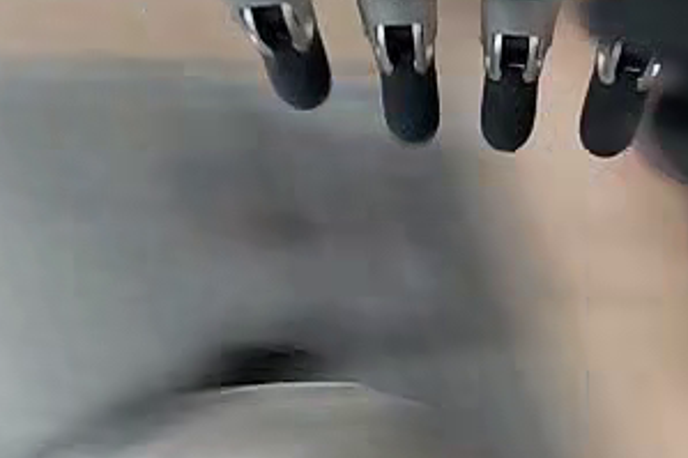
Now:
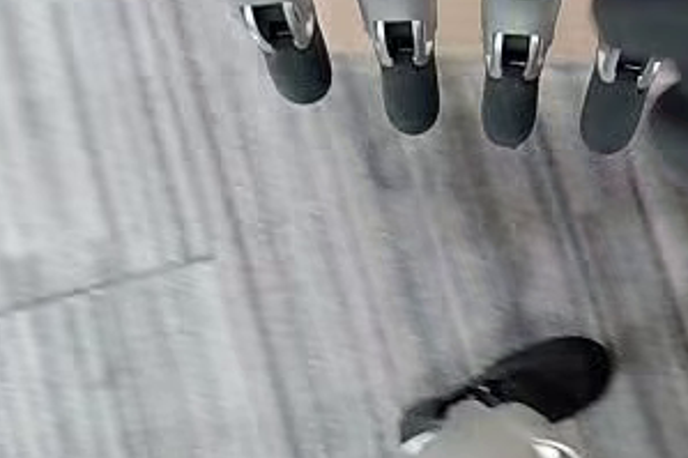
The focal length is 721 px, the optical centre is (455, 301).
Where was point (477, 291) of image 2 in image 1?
[139, 314]
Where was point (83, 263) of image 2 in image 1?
out of view
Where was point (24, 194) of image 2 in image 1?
out of view
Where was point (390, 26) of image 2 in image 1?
on the gripper
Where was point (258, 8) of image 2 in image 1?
on the gripper
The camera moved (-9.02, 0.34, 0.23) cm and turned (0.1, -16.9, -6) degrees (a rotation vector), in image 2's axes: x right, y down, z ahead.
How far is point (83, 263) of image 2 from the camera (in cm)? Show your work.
Same point in image 1: out of view, so can't triangulate
Depth ~ 61.1 cm
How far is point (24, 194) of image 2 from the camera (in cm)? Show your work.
Same point in image 1: out of view, so can't triangulate
Depth ~ 61.8 cm
